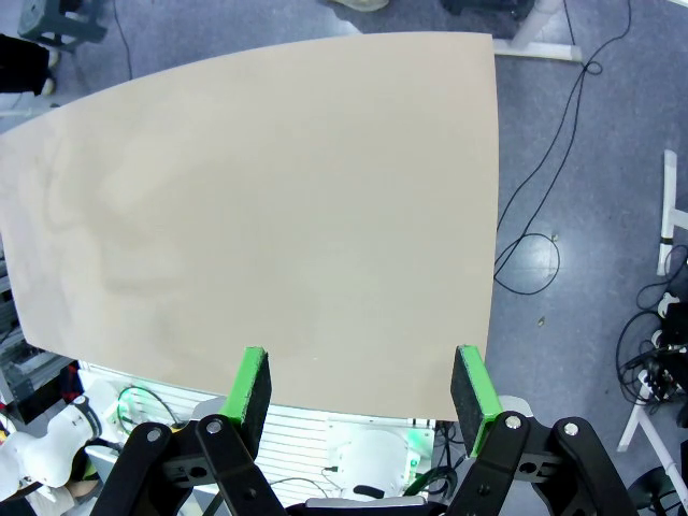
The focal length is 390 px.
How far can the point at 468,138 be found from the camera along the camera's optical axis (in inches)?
19.41

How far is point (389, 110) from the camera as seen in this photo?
50.6 cm

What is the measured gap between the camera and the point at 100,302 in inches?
28.46

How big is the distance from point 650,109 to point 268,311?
1.551 meters

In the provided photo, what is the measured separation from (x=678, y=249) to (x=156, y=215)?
1.803 m

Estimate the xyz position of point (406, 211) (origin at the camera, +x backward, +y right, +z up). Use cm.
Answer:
(-53.7, 8.6, 7.6)

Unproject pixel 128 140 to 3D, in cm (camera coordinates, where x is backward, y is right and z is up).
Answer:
(-60.7, -39.3, 22.8)

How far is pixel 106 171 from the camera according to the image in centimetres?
63.5

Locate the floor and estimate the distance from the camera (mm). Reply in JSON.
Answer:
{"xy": [559, 205], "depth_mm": 1292}

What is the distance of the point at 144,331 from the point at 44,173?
44.1 centimetres

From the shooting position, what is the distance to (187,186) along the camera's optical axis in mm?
603

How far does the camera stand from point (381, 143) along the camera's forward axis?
52.1 centimetres

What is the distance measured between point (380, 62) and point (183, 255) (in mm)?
448

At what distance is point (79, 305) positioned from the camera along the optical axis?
74.5 centimetres

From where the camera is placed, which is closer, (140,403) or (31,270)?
(31,270)

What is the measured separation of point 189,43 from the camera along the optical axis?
141.3 cm

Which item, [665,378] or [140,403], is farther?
[665,378]

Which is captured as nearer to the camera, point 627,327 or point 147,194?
point 147,194
